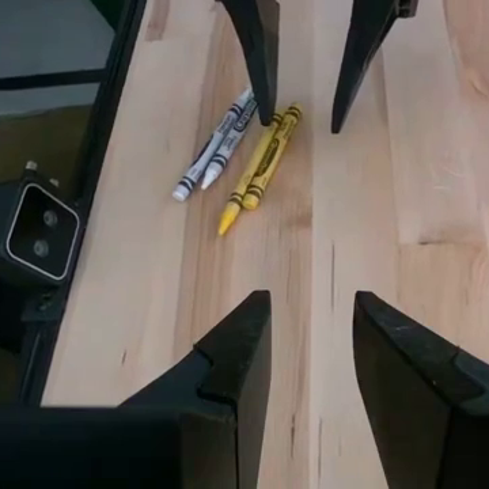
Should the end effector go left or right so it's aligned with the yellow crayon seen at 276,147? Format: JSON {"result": "left"}
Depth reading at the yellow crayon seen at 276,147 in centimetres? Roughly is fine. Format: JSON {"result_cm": 27}
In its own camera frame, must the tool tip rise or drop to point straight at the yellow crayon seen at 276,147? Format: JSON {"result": "up"}
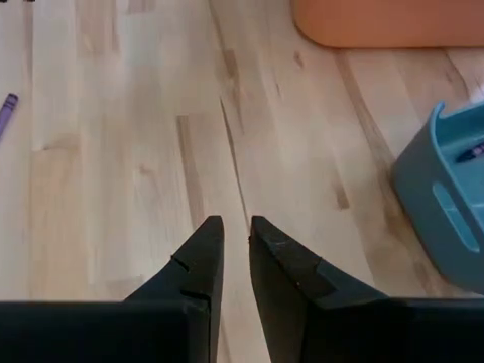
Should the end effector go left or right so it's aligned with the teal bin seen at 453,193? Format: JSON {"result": "right"}
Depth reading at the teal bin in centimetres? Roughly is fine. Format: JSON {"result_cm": 20}
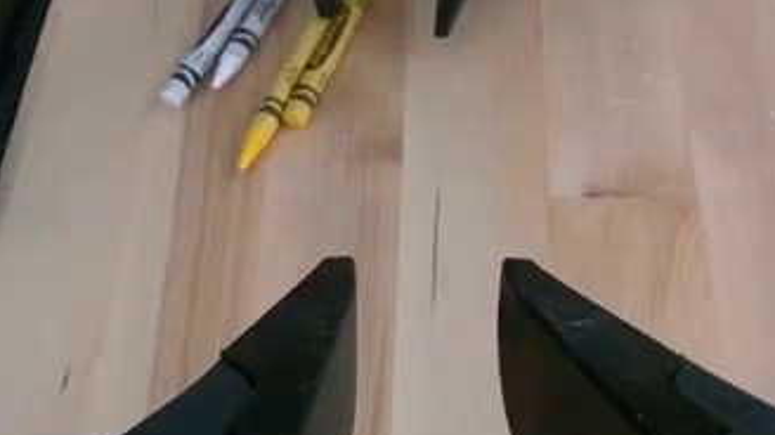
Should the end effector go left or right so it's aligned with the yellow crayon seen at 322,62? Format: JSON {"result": "left"}
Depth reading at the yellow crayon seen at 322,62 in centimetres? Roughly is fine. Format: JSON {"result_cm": 26}
